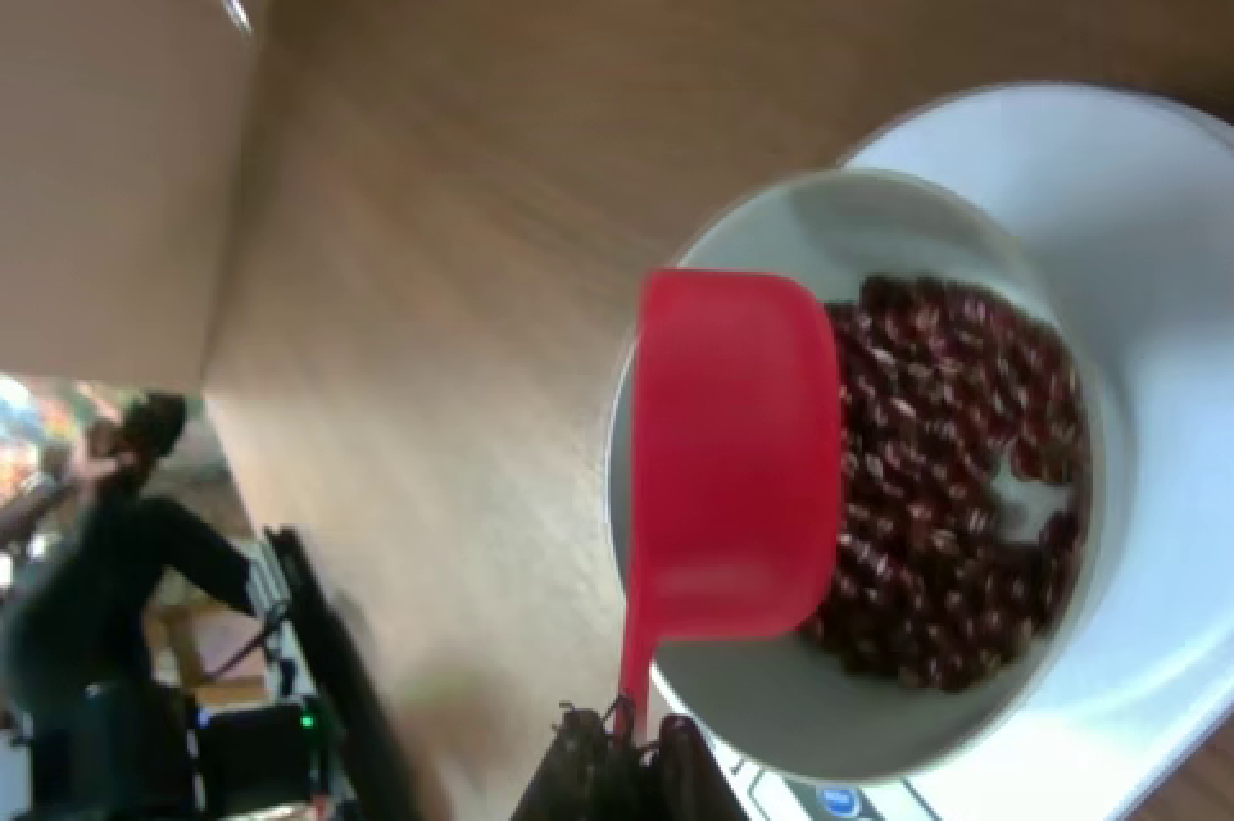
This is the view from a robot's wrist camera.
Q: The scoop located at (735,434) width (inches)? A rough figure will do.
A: 1 in.
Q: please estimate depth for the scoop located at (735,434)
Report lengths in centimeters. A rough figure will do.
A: 10 cm.
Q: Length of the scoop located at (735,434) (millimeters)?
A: 47 mm.
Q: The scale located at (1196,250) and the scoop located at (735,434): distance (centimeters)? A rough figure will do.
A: 11 cm.
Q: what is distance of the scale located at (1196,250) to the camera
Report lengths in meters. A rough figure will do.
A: 0.15 m.
